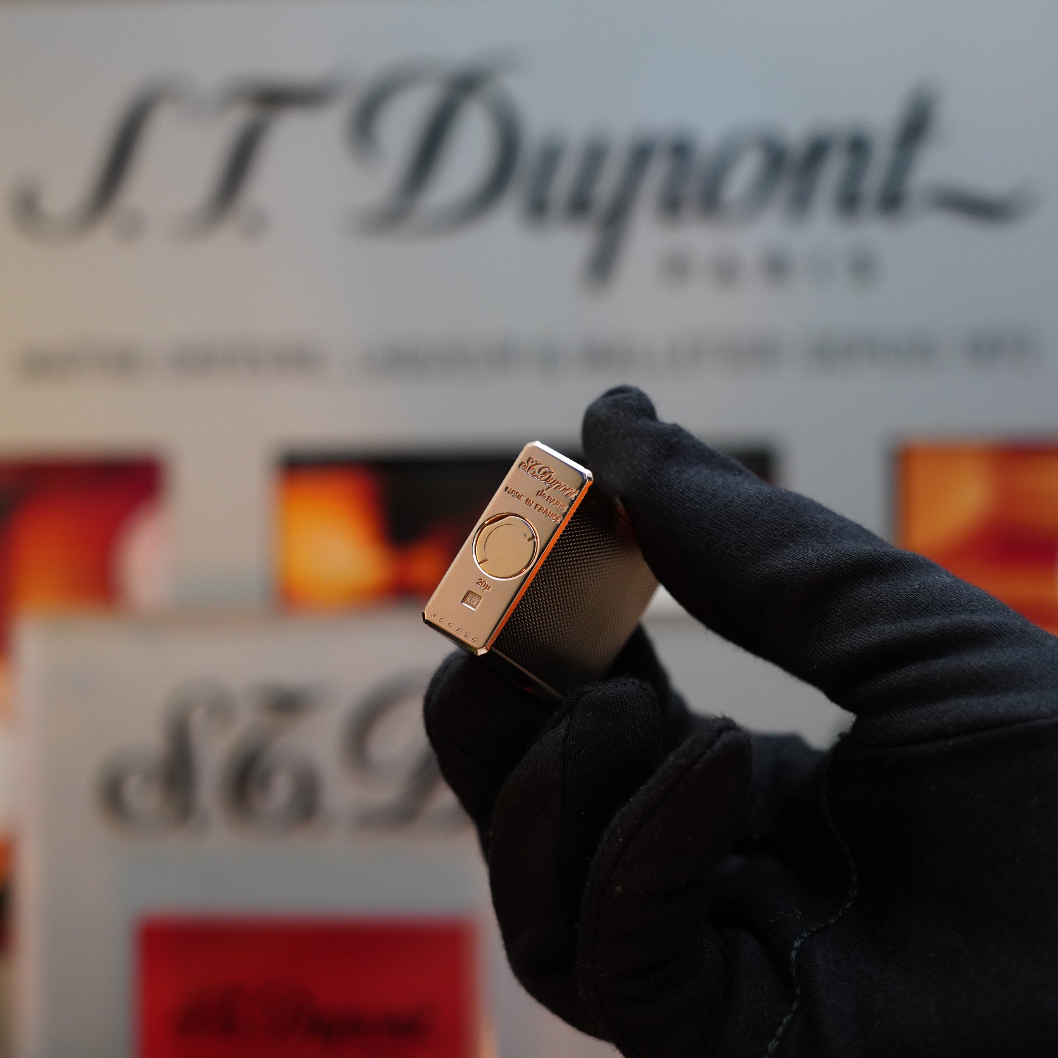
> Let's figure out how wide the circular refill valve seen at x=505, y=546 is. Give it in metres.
Approximately 0.011 metres.
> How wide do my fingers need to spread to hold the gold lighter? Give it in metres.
Looks like 0.034 metres.
